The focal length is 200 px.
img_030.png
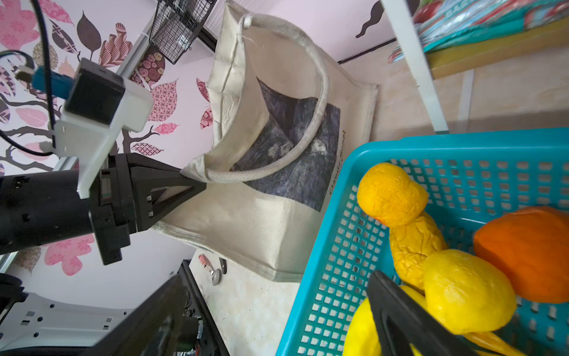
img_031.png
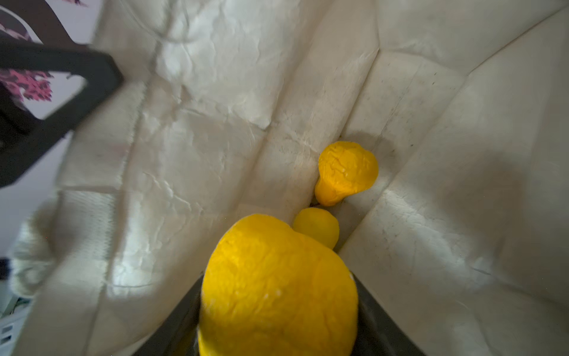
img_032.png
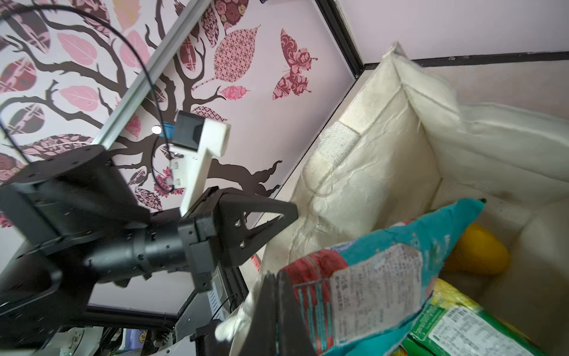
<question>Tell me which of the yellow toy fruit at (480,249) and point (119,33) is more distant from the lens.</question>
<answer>point (119,33)</answer>
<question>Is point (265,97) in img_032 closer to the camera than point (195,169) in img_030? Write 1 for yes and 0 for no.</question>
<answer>0</answer>
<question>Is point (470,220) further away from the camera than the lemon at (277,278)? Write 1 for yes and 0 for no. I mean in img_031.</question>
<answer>1</answer>
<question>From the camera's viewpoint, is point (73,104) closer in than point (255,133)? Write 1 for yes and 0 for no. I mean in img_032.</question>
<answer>1</answer>
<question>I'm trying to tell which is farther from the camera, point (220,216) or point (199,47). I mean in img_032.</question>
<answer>point (199,47)</answer>
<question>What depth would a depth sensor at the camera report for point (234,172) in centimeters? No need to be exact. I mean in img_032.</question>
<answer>62 centimetres</answer>
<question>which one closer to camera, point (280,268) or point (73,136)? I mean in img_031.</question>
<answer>point (280,268)</answer>
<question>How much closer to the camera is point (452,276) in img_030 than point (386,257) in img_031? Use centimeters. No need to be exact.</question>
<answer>6 centimetres</answer>
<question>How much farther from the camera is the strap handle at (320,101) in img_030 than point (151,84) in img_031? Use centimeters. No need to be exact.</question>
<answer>17 centimetres</answer>
